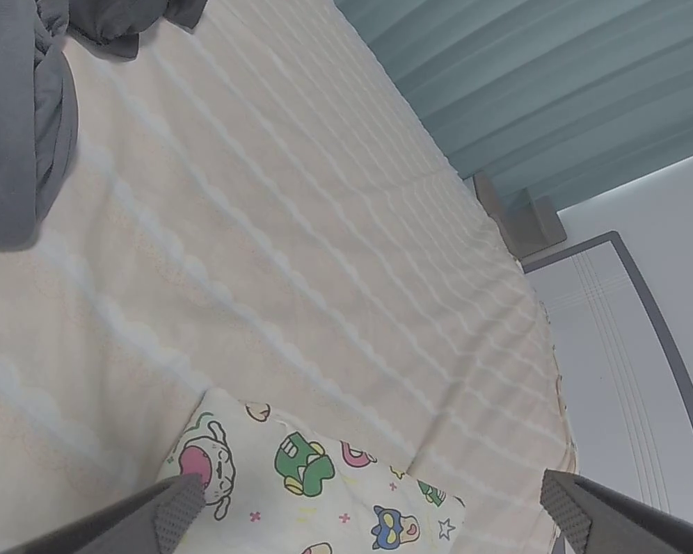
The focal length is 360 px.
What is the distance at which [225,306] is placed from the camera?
0.288 meters

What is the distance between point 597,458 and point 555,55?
1.404m

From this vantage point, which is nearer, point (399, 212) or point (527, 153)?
point (399, 212)

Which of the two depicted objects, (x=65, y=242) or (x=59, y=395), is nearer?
(x=59, y=395)

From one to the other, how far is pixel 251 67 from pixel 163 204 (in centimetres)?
29.9

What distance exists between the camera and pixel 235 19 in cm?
47.3

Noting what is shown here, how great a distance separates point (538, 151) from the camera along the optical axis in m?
1.431

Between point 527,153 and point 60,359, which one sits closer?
point 60,359

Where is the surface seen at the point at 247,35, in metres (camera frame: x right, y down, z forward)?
(-0.153, -0.365, 0.484)

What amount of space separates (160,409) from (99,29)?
1.038 ft

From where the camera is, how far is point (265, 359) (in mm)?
298

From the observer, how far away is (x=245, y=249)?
330mm

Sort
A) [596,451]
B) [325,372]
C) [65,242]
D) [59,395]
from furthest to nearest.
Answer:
[596,451], [325,372], [65,242], [59,395]

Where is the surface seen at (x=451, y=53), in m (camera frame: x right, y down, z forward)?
(0.390, -0.863, 1.228)

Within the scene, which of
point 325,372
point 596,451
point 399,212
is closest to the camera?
point 325,372

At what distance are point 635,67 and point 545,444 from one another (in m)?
1.461

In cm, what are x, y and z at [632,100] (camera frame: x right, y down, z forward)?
(116.5, -75.7, 114.7)

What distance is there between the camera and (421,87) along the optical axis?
1.346 m

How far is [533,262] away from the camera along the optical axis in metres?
1.424

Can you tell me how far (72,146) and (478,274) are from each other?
816 millimetres

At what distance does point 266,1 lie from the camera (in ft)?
1.915

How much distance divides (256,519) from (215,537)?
0.030m

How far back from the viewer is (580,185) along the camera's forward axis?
4.898 ft
